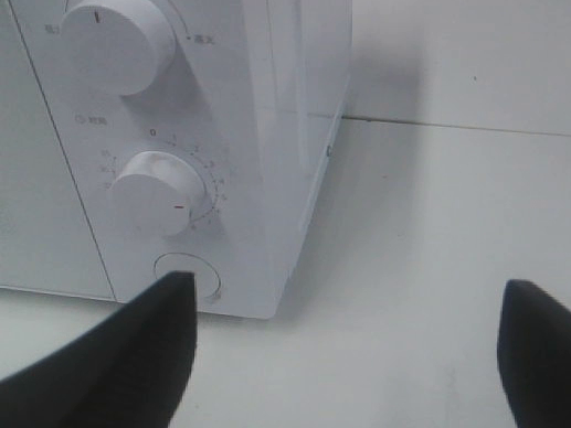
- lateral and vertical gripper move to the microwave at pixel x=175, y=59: Left 7 centimetres, then up 4 centimetres
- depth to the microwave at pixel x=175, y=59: 22 centimetres
